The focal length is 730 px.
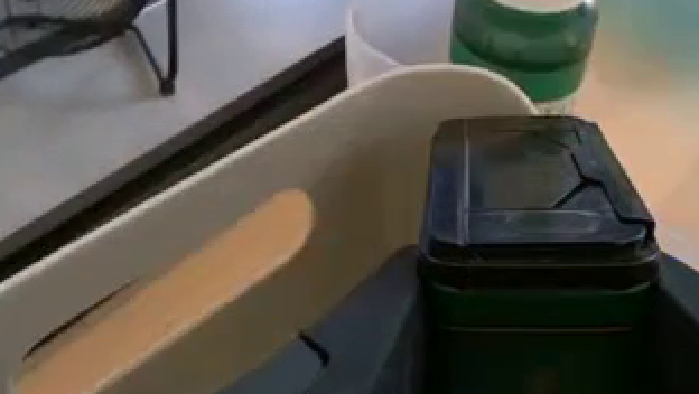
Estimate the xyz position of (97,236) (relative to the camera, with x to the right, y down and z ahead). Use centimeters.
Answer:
(-3.9, 0.6, 12.3)

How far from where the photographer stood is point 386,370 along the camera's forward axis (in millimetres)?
71

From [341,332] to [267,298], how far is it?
0.236 feet

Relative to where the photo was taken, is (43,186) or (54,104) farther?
(54,104)

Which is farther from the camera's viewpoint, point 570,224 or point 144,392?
point 144,392

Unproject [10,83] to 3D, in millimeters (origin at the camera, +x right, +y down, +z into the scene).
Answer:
(-688, -236, 1591)

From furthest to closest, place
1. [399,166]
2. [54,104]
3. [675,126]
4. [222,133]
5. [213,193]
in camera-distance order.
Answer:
[54,104]
[675,126]
[222,133]
[399,166]
[213,193]

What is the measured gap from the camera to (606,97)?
10.14 inches

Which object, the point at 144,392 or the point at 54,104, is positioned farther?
the point at 54,104

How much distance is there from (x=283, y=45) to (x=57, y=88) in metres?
0.475

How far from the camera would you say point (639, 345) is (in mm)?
86

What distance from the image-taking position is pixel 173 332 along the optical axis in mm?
138

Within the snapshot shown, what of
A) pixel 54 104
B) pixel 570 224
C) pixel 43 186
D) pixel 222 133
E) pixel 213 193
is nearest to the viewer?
pixel 570 224

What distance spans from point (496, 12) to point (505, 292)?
0.083 meters

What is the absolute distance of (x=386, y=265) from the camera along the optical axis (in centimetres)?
9.8

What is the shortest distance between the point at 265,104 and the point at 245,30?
1557mm

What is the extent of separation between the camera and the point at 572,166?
0.101m

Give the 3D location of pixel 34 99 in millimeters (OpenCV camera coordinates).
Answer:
(-625, -200, 1557)

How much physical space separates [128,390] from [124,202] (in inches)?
3.00

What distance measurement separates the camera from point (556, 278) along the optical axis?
8.4 centimetres

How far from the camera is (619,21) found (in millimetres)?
266

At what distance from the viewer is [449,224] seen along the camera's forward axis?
0.298 ft
